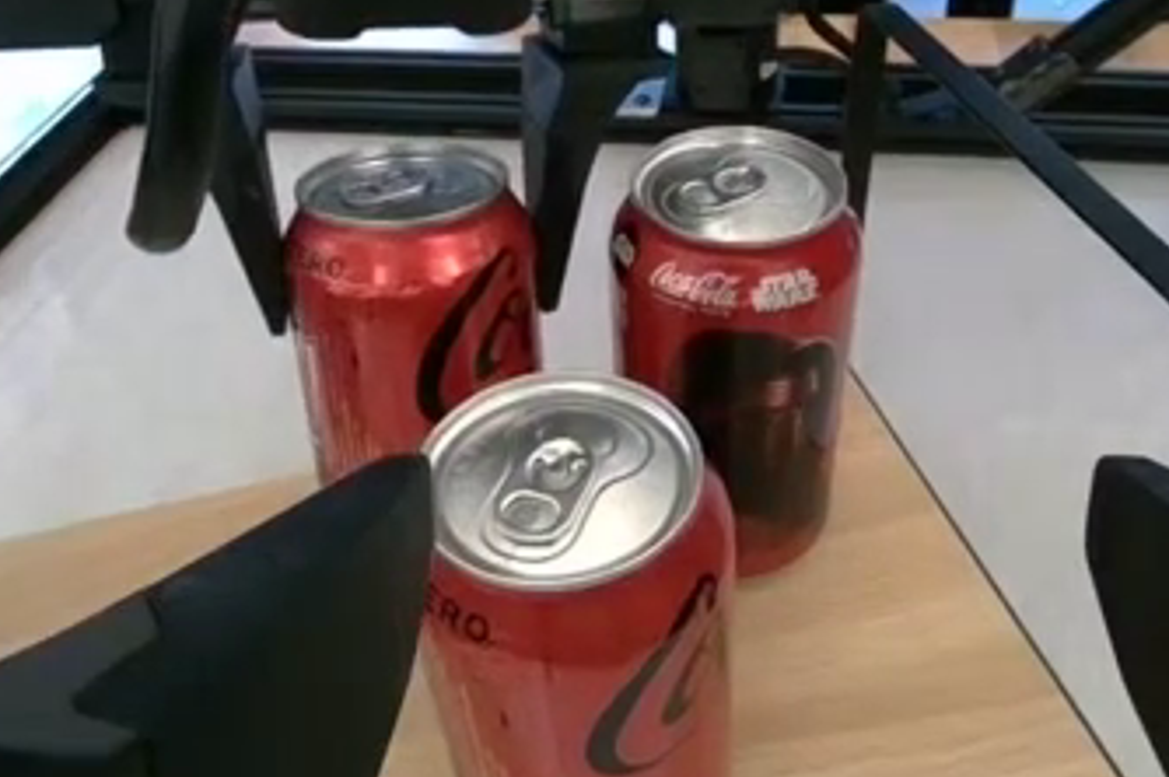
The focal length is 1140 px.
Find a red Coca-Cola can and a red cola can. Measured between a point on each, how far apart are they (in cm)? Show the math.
Red Coca-Cola can: pixel (586, 537), depth ≈ 19.6 cm
Red cola can: pixel (733, 229), depth ≈ 27.3 cm
Gap in the image plane ≈ 6.8 cm
Depth gap = 27.3 - 19.6 = 7.7 cm
Total distance = sqrt(gap in the image plane^2 + depth gap^2) = sqrt(6.8^2 + 7.7^2) = 10.3 cm
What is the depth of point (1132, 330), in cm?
49.2
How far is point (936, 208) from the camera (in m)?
0.572
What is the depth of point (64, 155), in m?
0.631
